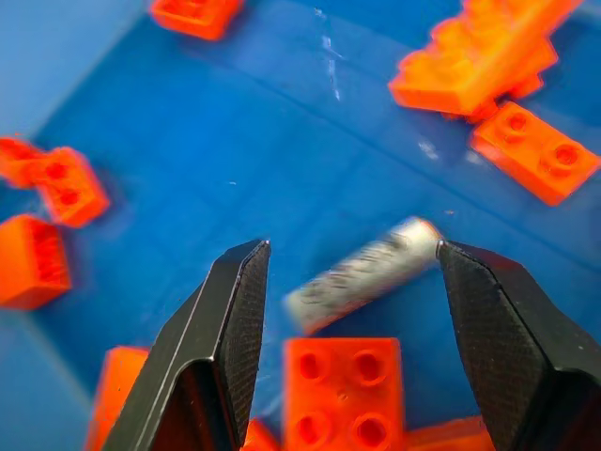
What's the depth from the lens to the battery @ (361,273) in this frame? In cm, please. 11.3 cm
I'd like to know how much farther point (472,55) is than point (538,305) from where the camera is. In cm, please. 5.4 cm
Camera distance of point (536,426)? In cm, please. 6.2 cm
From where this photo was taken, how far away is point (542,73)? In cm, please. 13.7 cm
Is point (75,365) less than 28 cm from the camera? yes
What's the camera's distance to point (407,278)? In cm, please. 11.7 cm
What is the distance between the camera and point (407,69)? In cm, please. 13.5 cm
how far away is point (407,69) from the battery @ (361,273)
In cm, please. 7.8 cm
